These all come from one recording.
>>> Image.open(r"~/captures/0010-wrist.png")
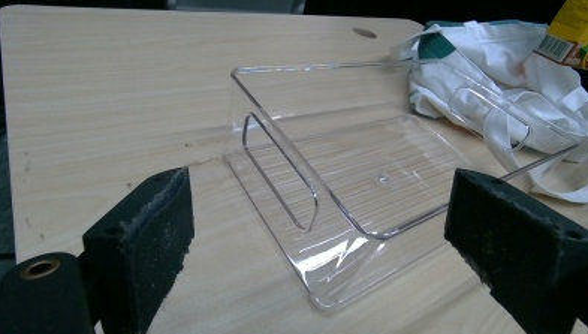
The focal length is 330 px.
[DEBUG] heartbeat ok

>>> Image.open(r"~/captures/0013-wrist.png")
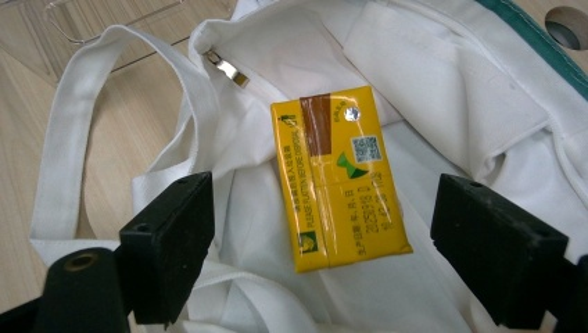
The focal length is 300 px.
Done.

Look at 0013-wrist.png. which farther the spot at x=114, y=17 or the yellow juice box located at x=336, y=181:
the spot at x=114, y=17
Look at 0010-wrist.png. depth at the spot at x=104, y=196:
9 inches
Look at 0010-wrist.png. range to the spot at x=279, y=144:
7 inches
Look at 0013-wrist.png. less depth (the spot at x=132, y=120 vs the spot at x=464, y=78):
the spot at x=464, y=78
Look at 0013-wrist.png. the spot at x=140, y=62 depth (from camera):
9 inches
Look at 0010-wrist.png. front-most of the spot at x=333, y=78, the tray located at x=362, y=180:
the tray located at x=362, y=180
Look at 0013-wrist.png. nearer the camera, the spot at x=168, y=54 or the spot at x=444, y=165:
the spot at x=168, y=54
